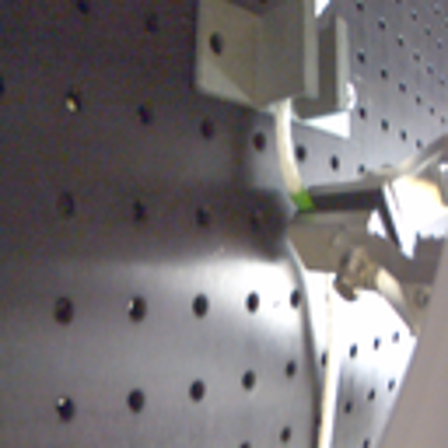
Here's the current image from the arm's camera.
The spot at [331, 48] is 2.6 centimeters above the tabletop.
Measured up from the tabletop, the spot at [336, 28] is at 2.9 centimeters.
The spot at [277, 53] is 1.5 centimeters above the tabletop.
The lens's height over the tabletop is 11.5 centimeters.
